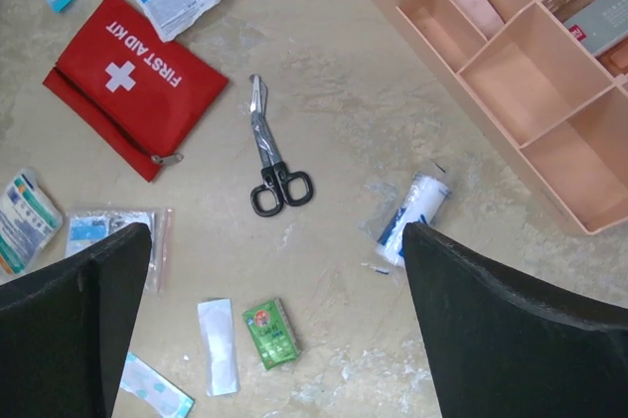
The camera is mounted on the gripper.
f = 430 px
1. Is the red pouch more than 20 cm wide, edge to edge?
No.
2. Quick one: depth of the red pouch?
46 cm.
